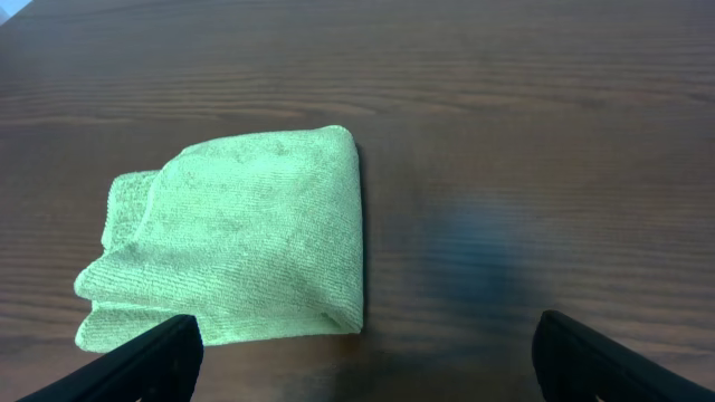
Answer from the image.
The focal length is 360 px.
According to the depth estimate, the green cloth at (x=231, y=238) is 8 inches from the camera.
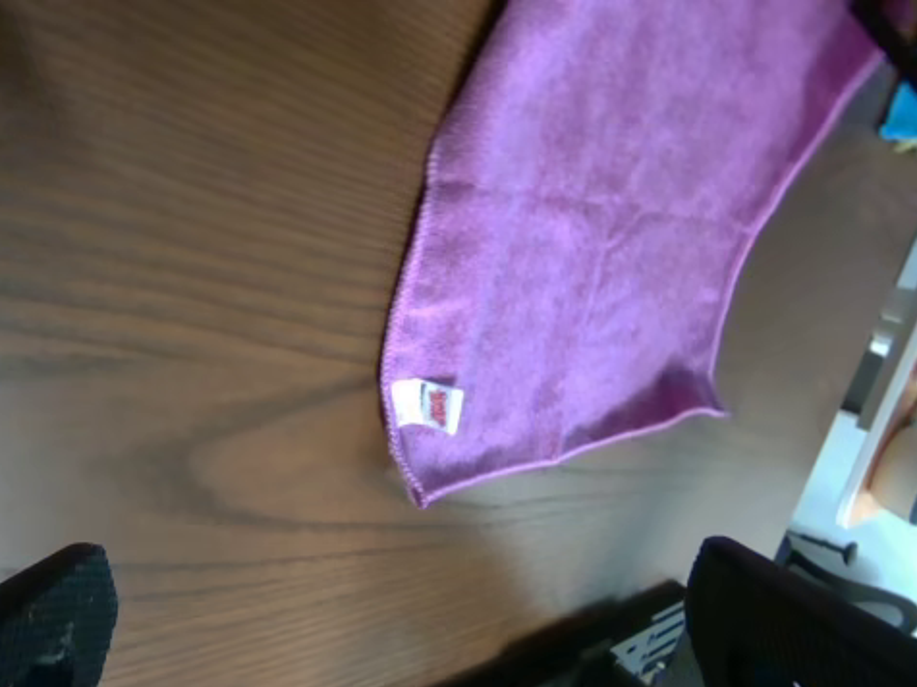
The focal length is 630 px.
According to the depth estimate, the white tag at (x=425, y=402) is 11 inches from the camera.
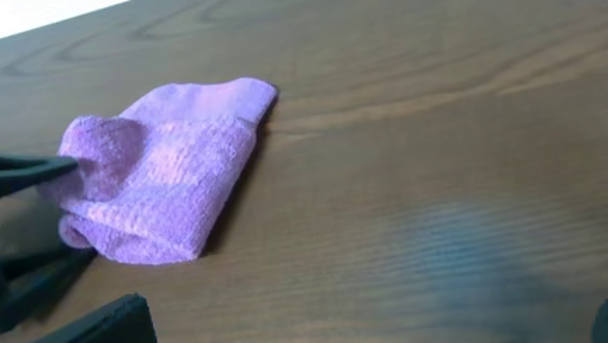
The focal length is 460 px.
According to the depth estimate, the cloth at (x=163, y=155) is 14 inches from the camera.
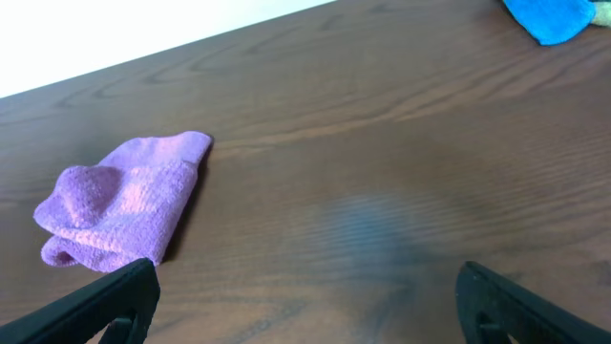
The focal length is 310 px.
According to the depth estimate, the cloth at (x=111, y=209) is 13 inches from the camera.
